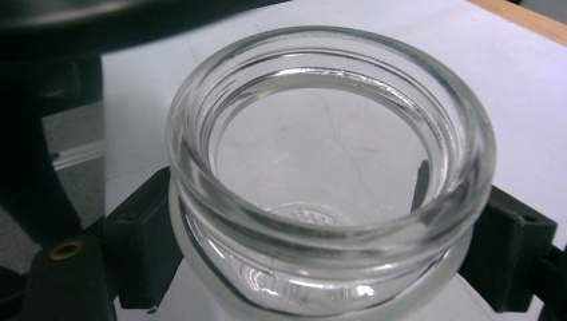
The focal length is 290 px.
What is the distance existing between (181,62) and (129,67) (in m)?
0.062

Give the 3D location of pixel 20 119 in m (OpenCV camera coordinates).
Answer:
(-0.280, -0.043, 0.308)

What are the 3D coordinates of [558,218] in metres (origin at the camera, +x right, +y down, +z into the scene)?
(0.189, 0.040, 0.198)

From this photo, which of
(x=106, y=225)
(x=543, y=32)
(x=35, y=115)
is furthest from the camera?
(x=543, y=32)

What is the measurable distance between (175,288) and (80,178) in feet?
4.094

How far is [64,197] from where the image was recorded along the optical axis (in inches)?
17.08

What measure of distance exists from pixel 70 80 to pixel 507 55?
19.54 inches

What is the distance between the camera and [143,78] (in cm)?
32.8

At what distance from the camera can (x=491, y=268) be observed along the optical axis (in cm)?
7.2

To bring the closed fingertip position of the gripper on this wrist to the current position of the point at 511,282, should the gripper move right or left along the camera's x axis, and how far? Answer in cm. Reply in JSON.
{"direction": "right", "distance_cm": 4.5}

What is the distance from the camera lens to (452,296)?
17.0 cm

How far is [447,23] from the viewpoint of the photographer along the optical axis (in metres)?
0.386

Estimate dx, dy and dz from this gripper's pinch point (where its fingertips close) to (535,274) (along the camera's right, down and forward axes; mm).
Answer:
(49, 20, -47)

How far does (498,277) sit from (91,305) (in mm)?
87

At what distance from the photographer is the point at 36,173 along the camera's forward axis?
36.9cm

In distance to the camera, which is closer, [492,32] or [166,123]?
[166,123]

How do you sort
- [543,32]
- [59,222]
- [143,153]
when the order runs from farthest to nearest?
1. [59,222]
2. [543,32]
3. [143,153]

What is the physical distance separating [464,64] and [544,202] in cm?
18.3

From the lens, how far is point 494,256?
7.1cm

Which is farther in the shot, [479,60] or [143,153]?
[479,60]

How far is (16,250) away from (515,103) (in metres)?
1.389

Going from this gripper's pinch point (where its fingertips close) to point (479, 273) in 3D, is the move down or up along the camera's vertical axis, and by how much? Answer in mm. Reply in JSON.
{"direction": "down", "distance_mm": 23}

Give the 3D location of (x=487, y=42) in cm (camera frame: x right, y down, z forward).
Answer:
(25.1, -14.5, 35.4)

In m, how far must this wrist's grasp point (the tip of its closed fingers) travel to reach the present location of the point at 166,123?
0.210

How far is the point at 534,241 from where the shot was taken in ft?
0.212

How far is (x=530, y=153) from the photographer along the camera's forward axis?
237 millimetres

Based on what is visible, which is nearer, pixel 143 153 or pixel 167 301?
pixel 167 301
